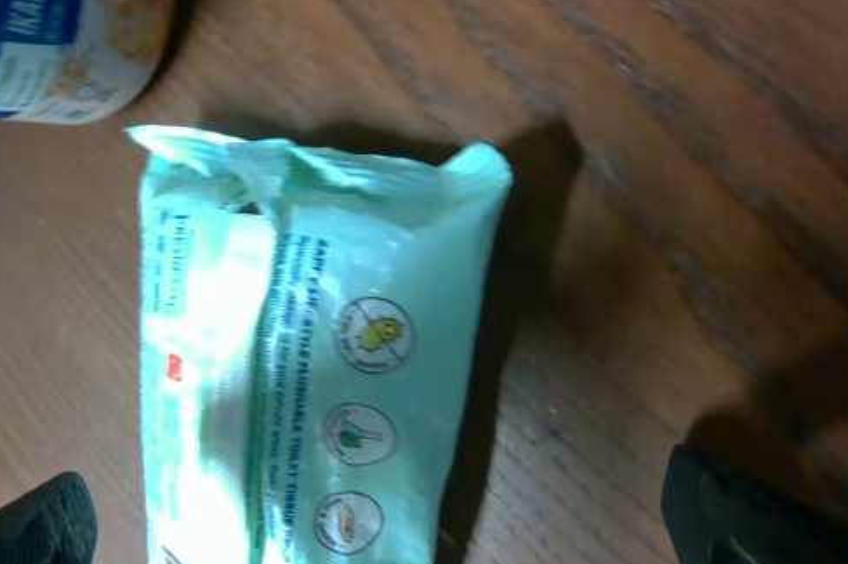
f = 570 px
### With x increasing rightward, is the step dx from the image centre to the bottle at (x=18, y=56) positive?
No

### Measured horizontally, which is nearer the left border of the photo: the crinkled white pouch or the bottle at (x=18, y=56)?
The bottle

